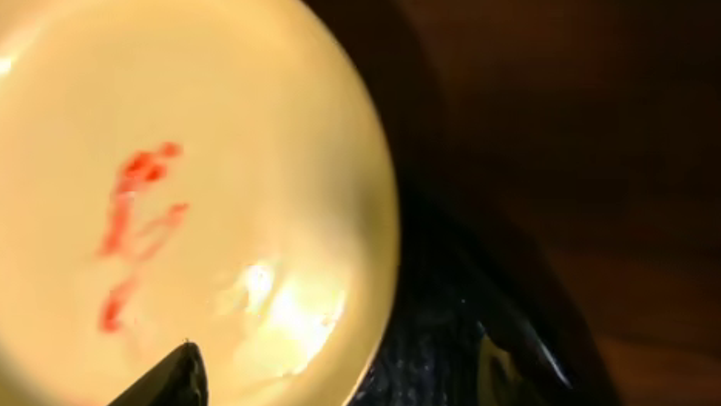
Going straight from the plate near (118, 182) to point (300, 215) covers 6.9 cm.
Going straight from point (550, 345) to point (252, 264) covers 10.1 cm.
Going straight from point (67, 182) to point (267, 181) covers 7.7 cm.
